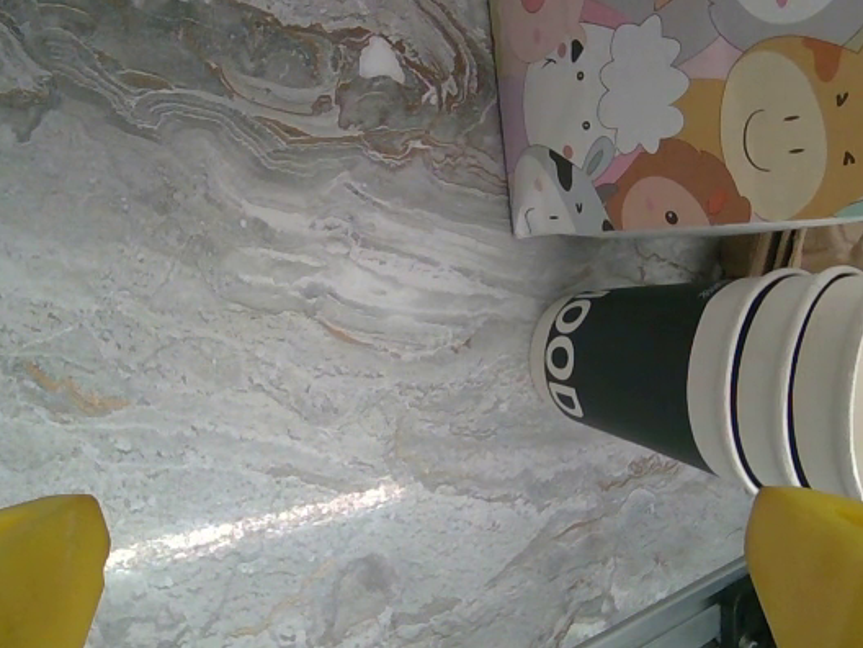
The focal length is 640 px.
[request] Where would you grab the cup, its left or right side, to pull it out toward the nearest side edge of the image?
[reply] right
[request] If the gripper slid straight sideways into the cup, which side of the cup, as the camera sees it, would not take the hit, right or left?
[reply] right
